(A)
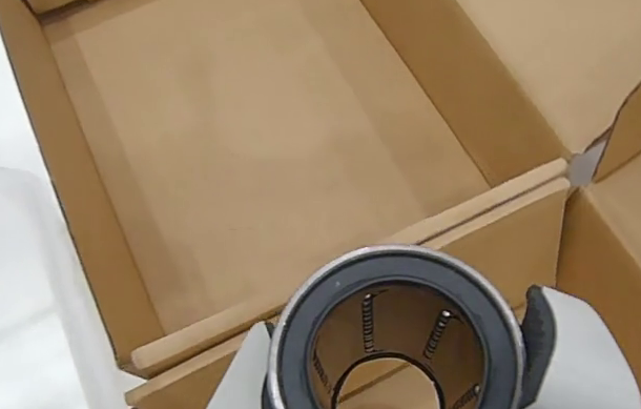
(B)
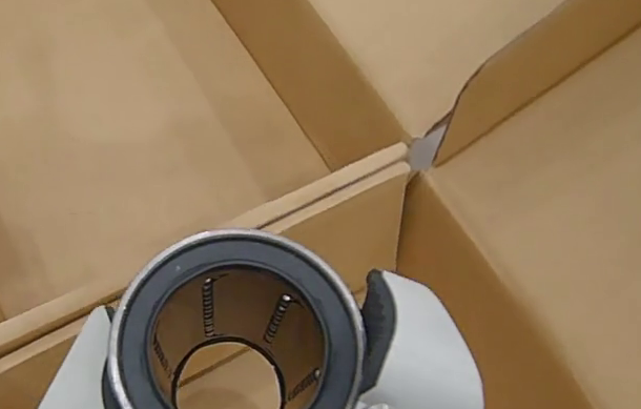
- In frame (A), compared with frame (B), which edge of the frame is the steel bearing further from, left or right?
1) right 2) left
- 2
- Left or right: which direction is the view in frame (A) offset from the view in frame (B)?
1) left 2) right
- 1
